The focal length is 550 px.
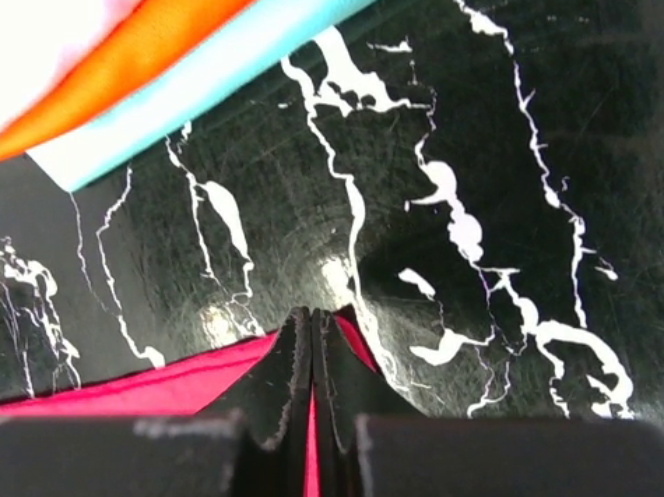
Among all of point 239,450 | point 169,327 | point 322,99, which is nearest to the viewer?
point 239,450

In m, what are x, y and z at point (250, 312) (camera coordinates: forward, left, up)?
(0.181, 0.027, -0.021)

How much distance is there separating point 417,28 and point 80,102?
9.3cm

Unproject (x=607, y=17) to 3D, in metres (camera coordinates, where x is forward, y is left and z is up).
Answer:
(0.121, -0.060, 0.051)

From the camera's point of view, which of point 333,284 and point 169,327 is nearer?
point 333,284

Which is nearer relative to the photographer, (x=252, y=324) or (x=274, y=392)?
(x=274, y=392)

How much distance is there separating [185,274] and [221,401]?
0.110 m

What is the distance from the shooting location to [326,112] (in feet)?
0.502

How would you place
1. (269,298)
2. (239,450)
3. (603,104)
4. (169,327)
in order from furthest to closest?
(169,327), (269,298), (603,104), (239,450)

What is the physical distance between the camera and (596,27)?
122mm

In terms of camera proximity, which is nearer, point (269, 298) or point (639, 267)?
point (639, 267)

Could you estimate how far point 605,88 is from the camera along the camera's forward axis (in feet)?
0.408

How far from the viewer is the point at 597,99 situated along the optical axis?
0.126 m

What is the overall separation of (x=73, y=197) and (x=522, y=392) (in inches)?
6.63

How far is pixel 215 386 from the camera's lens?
0.635 feet

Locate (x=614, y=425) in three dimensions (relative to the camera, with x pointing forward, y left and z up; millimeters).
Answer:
(34, -18, -11)

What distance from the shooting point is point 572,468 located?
0.033 meters

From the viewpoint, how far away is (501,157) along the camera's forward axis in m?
0.137

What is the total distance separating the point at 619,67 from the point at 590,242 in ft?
0.132

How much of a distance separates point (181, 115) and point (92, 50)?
2.9cm

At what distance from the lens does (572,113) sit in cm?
12.8

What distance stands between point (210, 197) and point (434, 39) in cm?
8.4

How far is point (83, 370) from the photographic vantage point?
0.226m
